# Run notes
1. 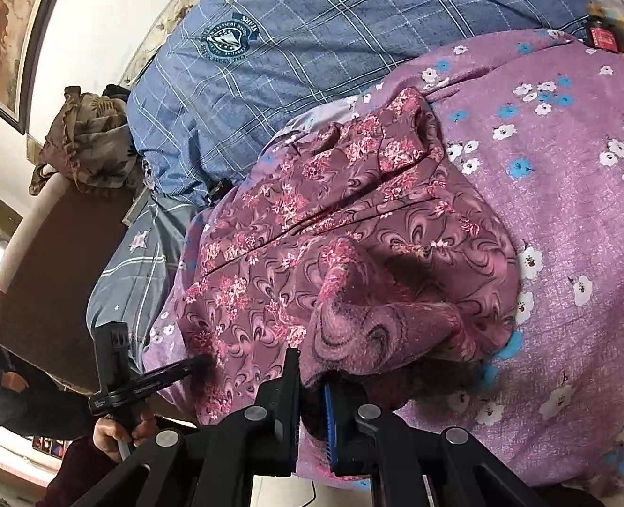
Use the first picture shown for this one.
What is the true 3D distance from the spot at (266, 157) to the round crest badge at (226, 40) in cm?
29.9

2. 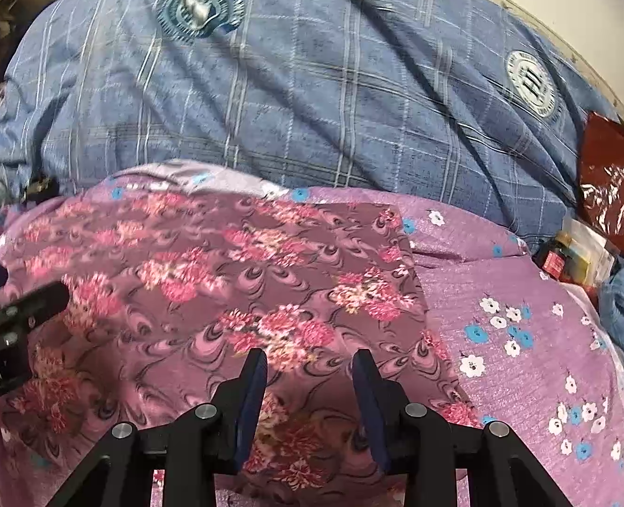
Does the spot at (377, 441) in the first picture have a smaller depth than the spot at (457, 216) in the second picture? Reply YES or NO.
YES

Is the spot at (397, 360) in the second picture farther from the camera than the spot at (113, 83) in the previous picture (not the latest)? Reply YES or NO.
NO

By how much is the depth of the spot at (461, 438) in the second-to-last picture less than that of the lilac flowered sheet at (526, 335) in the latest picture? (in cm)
18.8

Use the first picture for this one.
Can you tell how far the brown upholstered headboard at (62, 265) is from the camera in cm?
65.2

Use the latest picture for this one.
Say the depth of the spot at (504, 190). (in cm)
38.4

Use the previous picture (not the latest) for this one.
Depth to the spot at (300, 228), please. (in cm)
34.3

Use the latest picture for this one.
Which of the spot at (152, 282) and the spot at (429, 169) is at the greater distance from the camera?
spot at (429, 169)

